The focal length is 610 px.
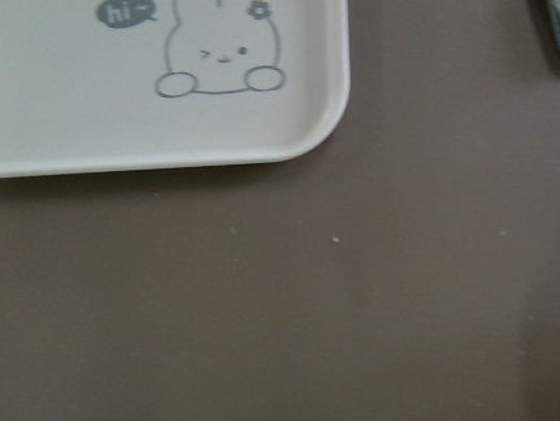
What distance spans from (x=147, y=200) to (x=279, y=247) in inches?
2.56

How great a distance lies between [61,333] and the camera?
280 millimetres

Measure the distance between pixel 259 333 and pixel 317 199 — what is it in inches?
2.61

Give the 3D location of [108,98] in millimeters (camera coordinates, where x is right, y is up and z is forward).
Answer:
(-80, 52, 293)

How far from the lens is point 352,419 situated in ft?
0.860

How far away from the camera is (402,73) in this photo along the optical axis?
28.3cm

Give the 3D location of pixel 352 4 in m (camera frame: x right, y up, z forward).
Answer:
(0.034, 0.096, 0.290)

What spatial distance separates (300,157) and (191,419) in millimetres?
128

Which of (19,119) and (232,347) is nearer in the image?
(232,347)

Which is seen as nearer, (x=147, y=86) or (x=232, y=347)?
(x=232, y=347)

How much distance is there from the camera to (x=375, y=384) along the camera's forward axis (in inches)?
10.37

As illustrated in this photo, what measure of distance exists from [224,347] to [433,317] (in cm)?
9.5

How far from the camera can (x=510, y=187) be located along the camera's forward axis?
27.0cm

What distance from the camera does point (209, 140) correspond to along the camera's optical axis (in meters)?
0.285

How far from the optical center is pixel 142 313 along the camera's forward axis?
10.95 inches

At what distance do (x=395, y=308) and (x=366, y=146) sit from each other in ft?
0.246

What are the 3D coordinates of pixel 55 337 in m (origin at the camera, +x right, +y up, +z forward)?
(-0.102, -0.058, 0.280)

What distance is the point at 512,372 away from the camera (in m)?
0.258

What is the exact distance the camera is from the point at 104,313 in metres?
0.280

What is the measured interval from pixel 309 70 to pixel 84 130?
4.27 inches

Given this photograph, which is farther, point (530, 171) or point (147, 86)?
point (147, 86)
